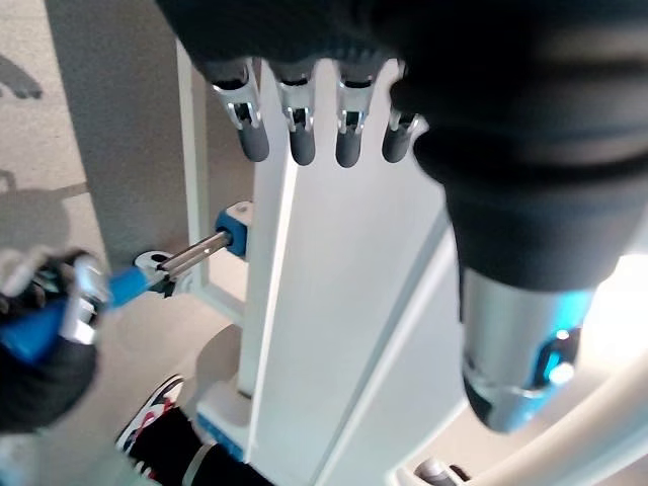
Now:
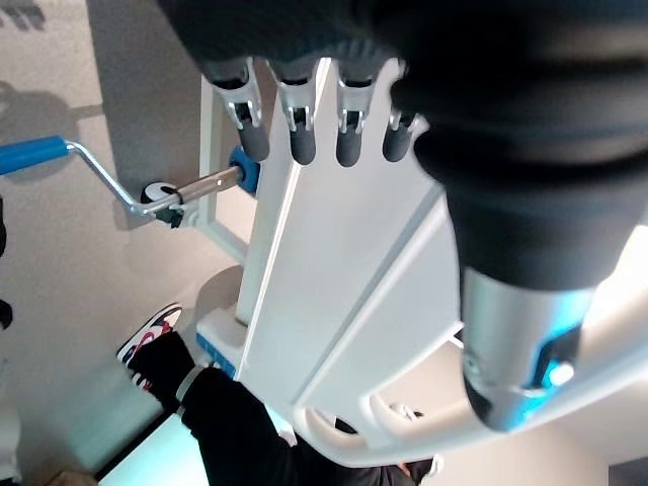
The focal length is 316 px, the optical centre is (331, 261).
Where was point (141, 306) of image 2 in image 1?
[139, 384]
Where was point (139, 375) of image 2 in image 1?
[142, 463]
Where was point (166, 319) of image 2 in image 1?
[167, 395]
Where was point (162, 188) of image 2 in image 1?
[153, 257]
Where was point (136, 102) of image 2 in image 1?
[120, 178]
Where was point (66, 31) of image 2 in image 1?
[45, 120]
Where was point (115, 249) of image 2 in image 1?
[108, 327]
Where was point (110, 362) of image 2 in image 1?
[110, 452]
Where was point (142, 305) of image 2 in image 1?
[140, 383]
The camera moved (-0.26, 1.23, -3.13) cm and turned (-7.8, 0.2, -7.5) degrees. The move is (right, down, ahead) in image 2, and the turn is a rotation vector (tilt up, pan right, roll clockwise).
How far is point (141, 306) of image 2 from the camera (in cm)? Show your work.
Same point in image 1: (139, 384)
Lens distortion: small
Corrected for the turn = (139, 384) rotated by (7.8, -0.2, 7.5) degrees = (133, 312)
Disparity in x = 133 - 141 = -8 px, too small to triangulate
Depth by eye ≈ 95.3 cm
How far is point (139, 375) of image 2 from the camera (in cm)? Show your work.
Same point in image 1: (142, 463)
Lens distortion: small
Corrected for the turn = (142, 463) rotated by (7.8, -0.2, 7.5) degrees = (133, 383)
Disparity in y = 383 - 375 = 8 px, too small to triangulate
Depth by eye ≈ 97.1 cm
